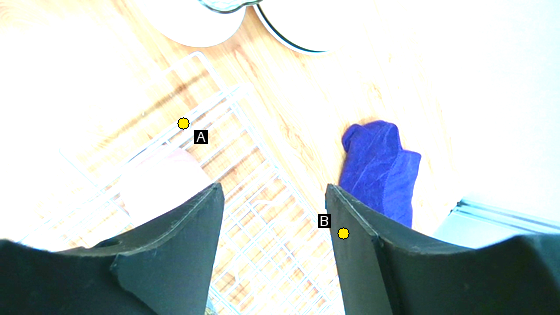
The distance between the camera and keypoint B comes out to 0.11 m.
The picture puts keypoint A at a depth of 0.35 m.
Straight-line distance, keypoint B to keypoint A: 0.28 m.
